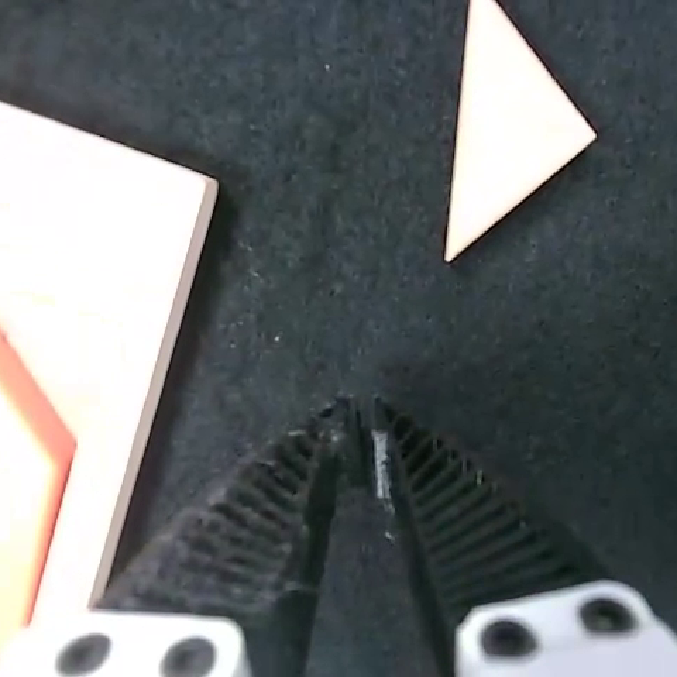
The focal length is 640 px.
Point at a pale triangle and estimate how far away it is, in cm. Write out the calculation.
Pixel: (508, 127)
Edges: (456, 129), (593, 142)
Size in the image = sqrt((593 - 456)^2 + (142 - 129)^2) = 138 px
Actual size: about 2.5 cm
Distance from the camera = focal length * actual size / size in the image = 640 * 2.5 / 138 = 11.6 cm
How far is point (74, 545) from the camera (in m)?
0.133
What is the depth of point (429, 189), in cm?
12.4
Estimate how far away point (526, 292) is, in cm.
12.8
